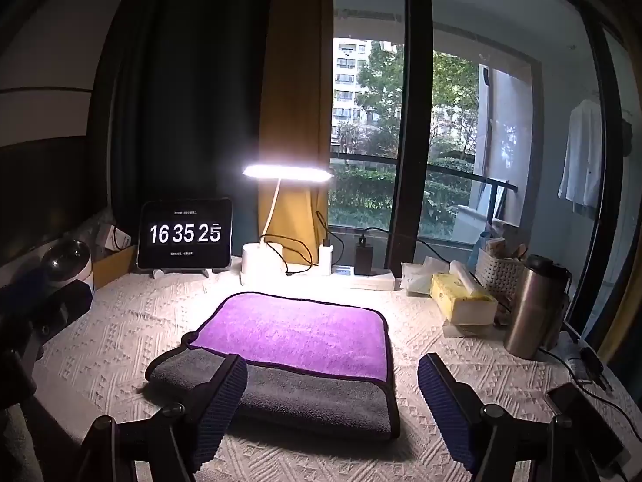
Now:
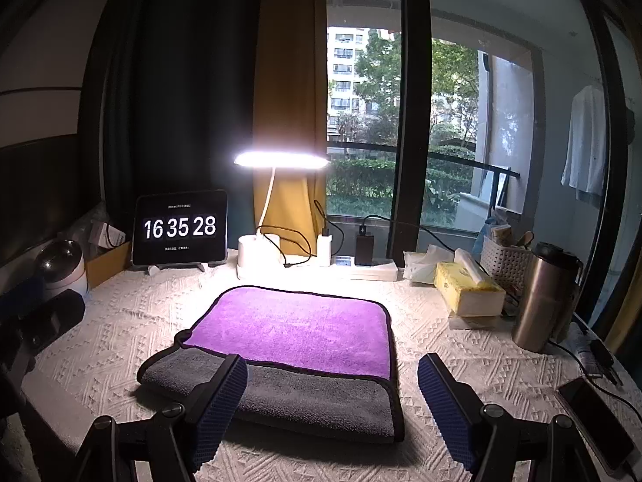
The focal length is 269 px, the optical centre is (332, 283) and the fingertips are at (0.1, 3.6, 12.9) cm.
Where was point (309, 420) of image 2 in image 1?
[311, 417]
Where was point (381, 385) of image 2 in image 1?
[378, 387]
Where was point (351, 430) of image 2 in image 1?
[351, 426]
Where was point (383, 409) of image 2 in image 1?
[380, 408]
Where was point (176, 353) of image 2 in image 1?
[183, 354]
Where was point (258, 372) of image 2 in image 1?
[263, 373]
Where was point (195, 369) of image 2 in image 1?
[202, 369]
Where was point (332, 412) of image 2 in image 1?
[333, 410]
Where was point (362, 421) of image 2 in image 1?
[361, 418]
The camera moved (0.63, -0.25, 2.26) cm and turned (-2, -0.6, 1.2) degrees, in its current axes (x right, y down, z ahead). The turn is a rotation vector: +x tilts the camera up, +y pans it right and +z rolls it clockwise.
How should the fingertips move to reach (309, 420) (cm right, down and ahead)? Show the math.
Match in image 1: (311, 417)
Lens distortion: too large to triangulate
Depth by eye ≈ 22.4 cm
Right of the camera ≈ -2.1 cm
Down from the camera ≈ 12.7 cm
From the fingertips = (right, down, depth) - fingertips = (-2.1, 12.7, 22.4) - (0.1, 3.6, 12.9) = (-2.2, 9.1, 9.5) cm
Between the fingers? no
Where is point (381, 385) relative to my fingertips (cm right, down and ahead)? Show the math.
Match in image 1: (378, 387)
Lens distortion: small
Without the rotation = (378, 387) rotated by (2, 0.6, -1.2) degrees = (382, 376)
Shift in y = 376 - 385 = -9 px, too small to triangulate
Depth by eye ≈ 28.1 cm
Right of the camera ≈ 5.4 cm
Down from the camera ≈ 11.4 cm
From the fingertips = (right, down, depth) - fingertips = (5.4, 11.4, 28.1) - (0.1, 3.6, 12.9) = (5.3, 7.8, 15.2) cm
Between the fingers? no
